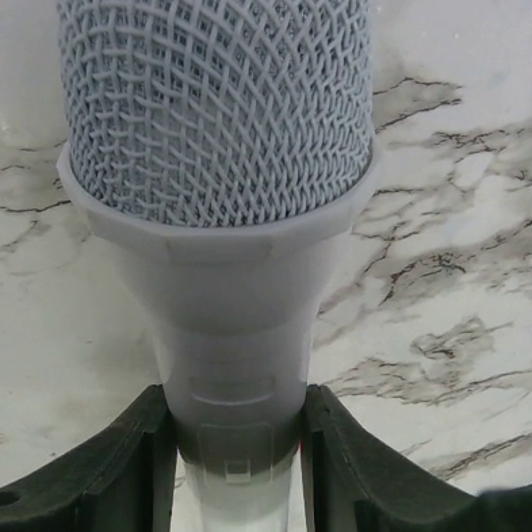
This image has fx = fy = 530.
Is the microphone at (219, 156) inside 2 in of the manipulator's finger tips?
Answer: no
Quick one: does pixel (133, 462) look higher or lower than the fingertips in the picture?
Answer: lower
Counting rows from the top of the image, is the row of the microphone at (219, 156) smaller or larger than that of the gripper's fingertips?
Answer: smaller
